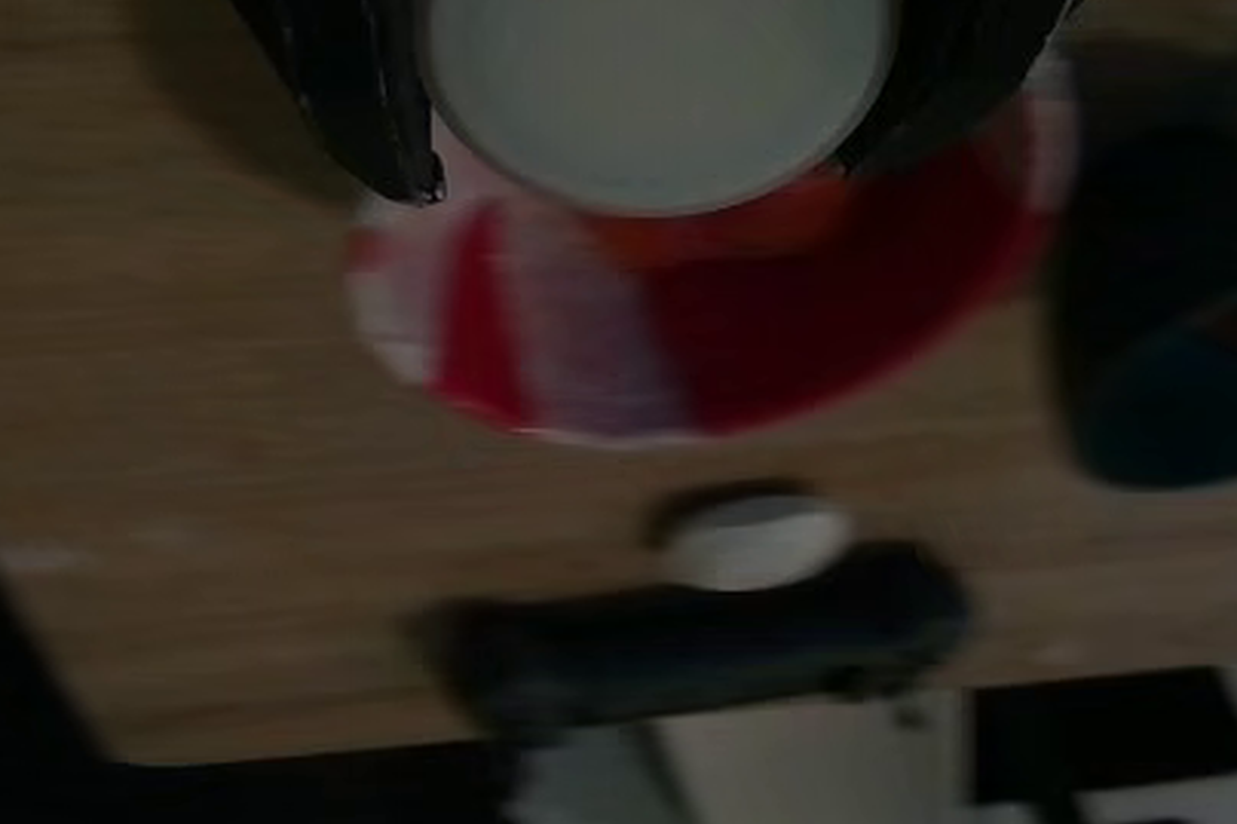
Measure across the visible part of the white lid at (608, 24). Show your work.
True size ≈ 3.2 cm
Edges: (427, 24), (889, 24)
Size in pixels = 889 - 427 = 462 px
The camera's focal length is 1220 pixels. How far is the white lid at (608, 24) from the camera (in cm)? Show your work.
Distance from the camera = focal length * true size / size in pixels = 1220 * 3.2 / 462 = 8.5 cm
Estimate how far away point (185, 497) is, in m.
0.430
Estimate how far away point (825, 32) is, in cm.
8.4
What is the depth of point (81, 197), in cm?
30.6
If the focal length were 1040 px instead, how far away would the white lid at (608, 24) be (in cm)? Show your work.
Distance from the camera = focal length * true size / size in pixels = 1040 * 3.2 / 462 = 7.2 cm
